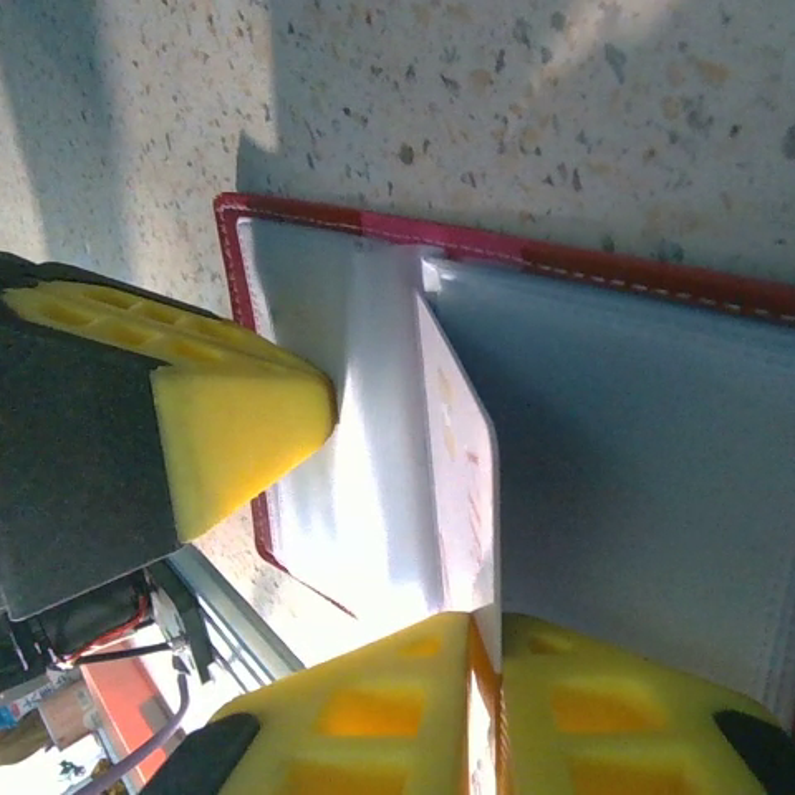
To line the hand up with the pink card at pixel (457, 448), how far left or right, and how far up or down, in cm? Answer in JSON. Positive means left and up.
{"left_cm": 0.4, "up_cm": 2.3}

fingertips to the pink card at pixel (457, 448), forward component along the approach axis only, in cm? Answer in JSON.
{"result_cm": 1.7}

